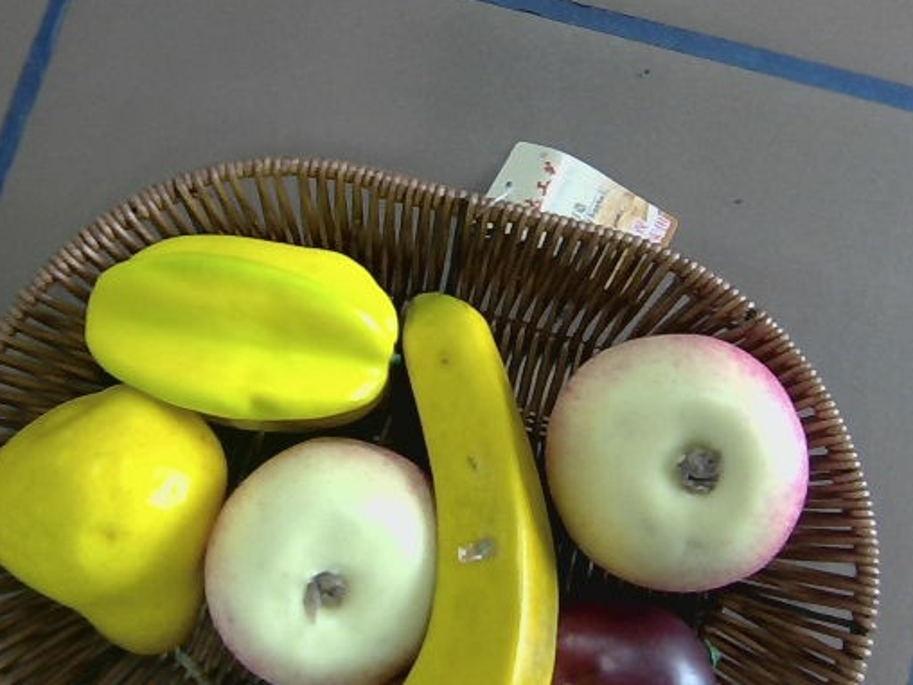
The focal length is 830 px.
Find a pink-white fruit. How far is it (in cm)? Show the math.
Location: (674, 444)
Opposite edges: (547, 462), (807, 462)
Size in pixels = 807 − 547 = 260 px
Physical size ≈ 7.6 cm
Depth = focal length × physical size ÷ size in pixels = 830 × 7.6 ÷ 260 = 24.3 cm
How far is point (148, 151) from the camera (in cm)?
33.9
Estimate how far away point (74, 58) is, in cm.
34.4
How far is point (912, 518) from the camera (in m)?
0.315
